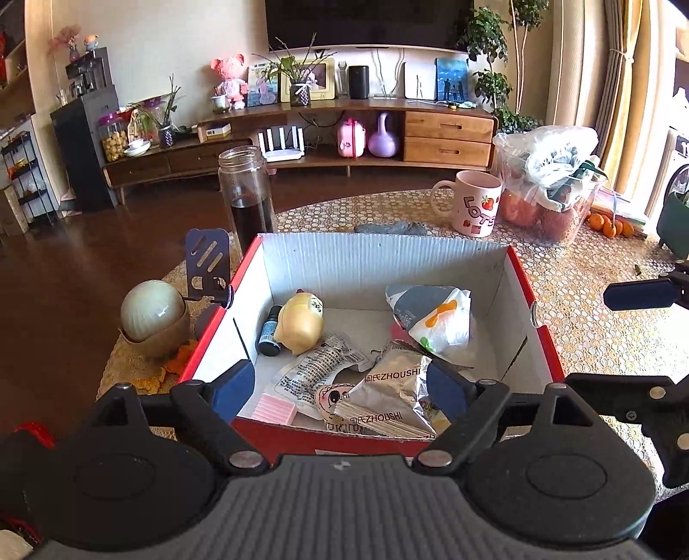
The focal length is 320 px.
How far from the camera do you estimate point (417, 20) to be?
130.5 cm

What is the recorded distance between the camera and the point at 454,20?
1.261m

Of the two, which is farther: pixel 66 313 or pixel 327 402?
pixel 66 313

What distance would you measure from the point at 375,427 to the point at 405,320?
0.349 ft

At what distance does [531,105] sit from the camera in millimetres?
1460

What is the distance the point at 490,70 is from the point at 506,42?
0.726ft

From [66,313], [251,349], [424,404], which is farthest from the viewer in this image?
[66,313]

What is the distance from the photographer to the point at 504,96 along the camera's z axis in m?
1.446

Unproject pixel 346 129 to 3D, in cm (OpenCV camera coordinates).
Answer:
(2.9, -84.5, 158.8)

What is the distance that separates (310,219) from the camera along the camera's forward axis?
0.575 m

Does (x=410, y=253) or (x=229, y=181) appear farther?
(x=229, y=181)

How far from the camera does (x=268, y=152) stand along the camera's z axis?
1779 millimetres

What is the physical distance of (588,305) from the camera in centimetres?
37.7

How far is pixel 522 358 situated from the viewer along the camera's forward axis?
254 millimetres

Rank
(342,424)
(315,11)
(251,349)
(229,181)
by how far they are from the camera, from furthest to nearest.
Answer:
(315,11)
(229,181)
(251,349)
(342,424)

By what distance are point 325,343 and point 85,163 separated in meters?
2.399

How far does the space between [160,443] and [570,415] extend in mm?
105

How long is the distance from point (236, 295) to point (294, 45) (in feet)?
5.981

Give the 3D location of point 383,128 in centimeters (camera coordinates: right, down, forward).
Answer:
(23.0, -85.4, 157.8)

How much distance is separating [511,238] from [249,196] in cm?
43.6

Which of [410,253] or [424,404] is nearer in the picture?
[424,404]

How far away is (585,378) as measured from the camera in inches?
4.04

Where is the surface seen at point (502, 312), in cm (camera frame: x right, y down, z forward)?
(17.5, 2.8, 32.0)
